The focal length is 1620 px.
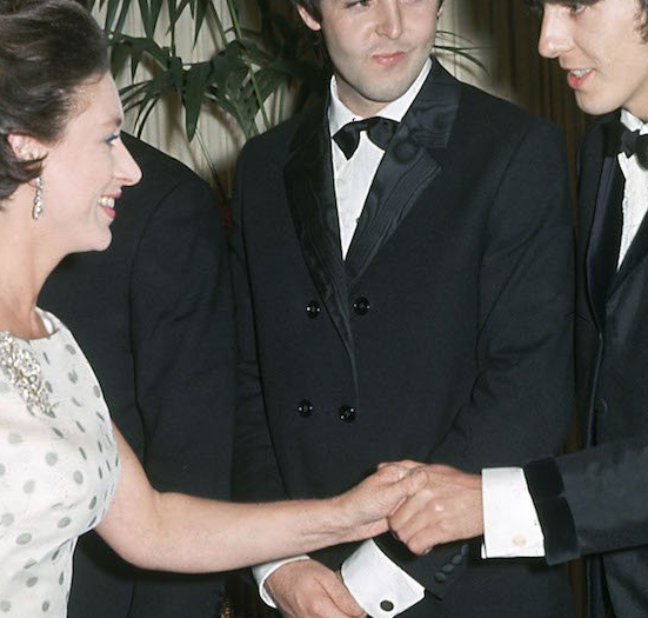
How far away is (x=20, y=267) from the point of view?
1911 mm

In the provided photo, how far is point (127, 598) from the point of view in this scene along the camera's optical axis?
246 cm

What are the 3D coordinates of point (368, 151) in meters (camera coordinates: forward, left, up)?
(2.53, -0.07, 0.25)

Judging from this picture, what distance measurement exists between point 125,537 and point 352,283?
56cm

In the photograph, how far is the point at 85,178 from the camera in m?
1.90

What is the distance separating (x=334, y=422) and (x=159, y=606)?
373 millimetres

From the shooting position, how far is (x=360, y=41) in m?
2.48

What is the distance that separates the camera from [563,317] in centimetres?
240

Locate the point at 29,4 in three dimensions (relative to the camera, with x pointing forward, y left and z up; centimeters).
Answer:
(187, 34, 35)

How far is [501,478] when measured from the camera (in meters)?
2.21

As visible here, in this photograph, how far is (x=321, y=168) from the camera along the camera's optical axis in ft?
8.33

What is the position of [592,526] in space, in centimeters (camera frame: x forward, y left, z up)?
(215, -36, -29)

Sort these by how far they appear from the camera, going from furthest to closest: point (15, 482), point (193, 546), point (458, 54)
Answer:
1. point (458, 54)
2. point (193, 546)
3. point (15, 482)

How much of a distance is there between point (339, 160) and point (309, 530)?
0.64m

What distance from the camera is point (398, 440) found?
242 cm

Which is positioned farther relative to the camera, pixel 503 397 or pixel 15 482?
pixel 503 397

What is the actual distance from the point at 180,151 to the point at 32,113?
225 cm

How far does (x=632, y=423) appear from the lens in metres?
2.23

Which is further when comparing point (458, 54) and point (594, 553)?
point (458, 54)

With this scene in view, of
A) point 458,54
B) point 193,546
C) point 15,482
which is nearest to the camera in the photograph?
point 15,482

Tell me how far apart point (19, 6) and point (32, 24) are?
0.02 meters

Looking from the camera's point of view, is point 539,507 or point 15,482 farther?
point 539,507

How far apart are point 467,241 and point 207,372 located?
431 millimetres
